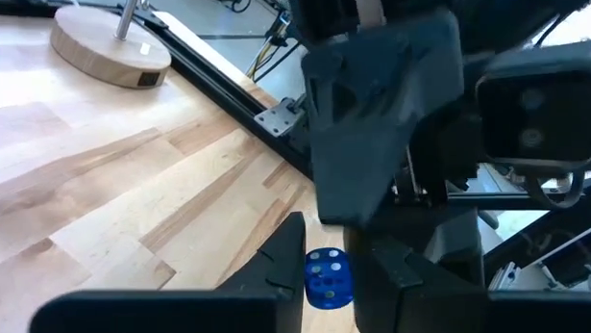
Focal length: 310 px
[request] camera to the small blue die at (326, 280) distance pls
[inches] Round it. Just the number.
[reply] 4
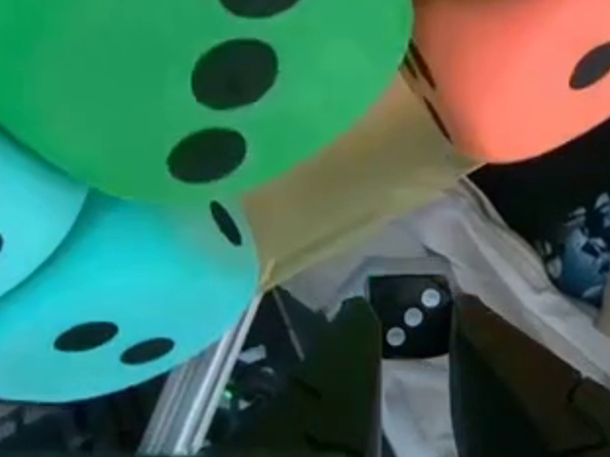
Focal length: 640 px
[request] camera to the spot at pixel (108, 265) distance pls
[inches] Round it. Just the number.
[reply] 7
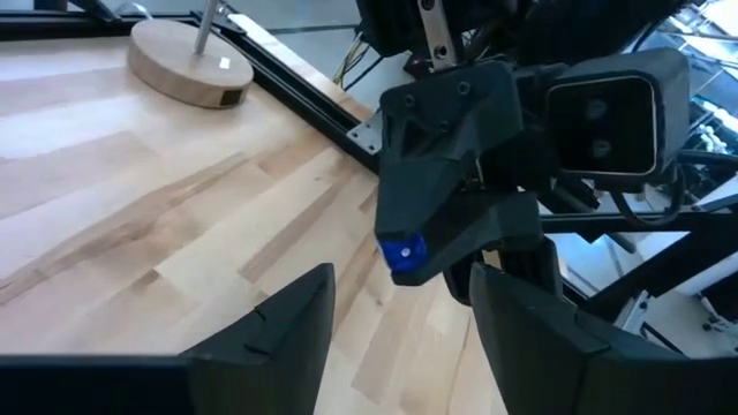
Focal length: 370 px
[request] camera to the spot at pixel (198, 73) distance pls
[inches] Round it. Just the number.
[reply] 17
